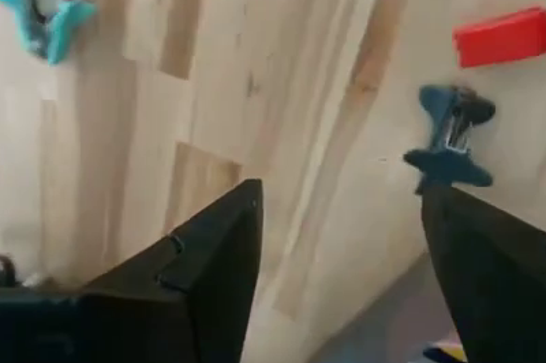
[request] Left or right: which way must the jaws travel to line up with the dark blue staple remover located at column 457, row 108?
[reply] right
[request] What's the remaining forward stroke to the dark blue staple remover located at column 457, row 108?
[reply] 11.4 cm
